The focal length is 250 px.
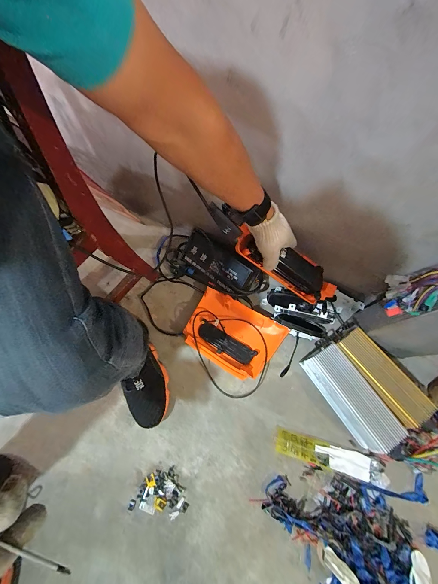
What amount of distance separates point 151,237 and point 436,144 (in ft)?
2.313

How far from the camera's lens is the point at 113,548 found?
0.500 meters

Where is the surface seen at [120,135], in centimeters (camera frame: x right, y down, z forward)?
(-22.8, -36.0, 56.6)

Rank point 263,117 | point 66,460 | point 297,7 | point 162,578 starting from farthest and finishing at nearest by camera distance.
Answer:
point 66,460
point 162,578
point 263,117
point 297,7

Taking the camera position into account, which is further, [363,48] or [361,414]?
[361,414]

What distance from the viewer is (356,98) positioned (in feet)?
1.012

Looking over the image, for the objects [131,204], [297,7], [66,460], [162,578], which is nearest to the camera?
[297,7]

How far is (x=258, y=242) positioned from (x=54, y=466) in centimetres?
67.5

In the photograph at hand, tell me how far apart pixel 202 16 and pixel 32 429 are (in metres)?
0.857

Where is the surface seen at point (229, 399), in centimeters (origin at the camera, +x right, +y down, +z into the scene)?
(2.6, 27.2, 62.5)

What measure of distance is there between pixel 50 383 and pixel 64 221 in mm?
297

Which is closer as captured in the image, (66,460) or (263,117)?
(263,117)

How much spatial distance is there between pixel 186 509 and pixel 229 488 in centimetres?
9.8

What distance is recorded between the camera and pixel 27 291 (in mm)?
211

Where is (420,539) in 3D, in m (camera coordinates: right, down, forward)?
(0.406, 0.498, 0.496)

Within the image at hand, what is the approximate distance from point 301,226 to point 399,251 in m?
0.194

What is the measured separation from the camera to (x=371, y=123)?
0.322 meters

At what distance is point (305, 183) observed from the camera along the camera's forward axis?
447 mm

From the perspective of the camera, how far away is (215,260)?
0.661m

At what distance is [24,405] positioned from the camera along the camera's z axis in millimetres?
197

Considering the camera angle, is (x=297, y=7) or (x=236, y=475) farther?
(x=236, y=475)

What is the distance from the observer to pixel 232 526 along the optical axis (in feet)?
1.707

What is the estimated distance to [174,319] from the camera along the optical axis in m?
0.706
